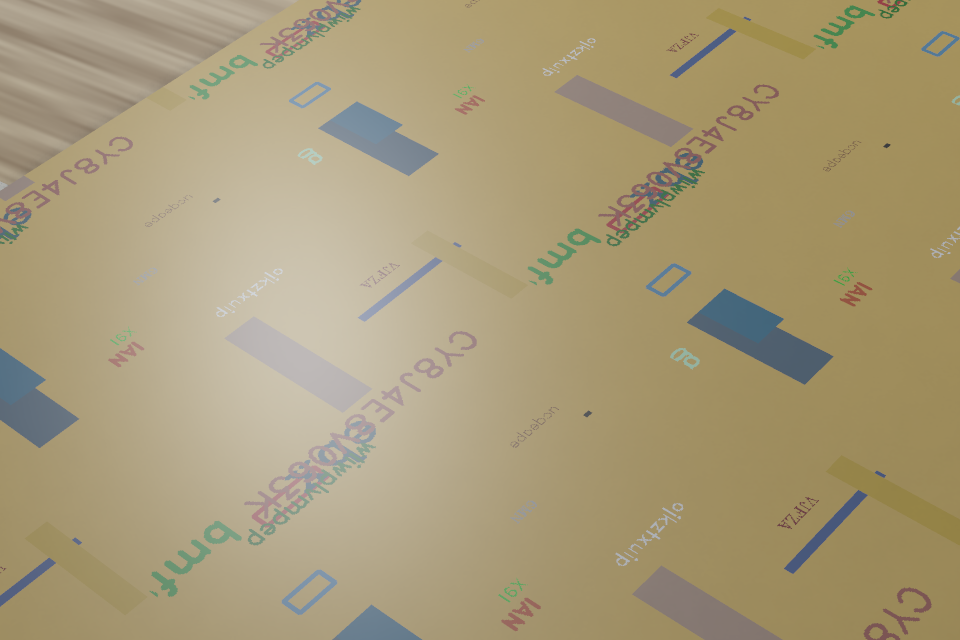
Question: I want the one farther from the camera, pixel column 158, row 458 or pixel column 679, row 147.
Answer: Pixel column 679, row 147.

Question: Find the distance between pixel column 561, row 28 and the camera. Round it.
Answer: 39 cm.

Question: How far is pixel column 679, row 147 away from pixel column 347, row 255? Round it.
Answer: 7 cm.

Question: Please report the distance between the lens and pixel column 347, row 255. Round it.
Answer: 34 cm.

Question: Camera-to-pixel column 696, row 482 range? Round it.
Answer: 30 cm.

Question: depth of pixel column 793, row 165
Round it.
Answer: 35 cm.

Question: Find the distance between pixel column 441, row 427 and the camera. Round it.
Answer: 31 cm.

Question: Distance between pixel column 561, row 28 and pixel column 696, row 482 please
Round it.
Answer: 13 cm.

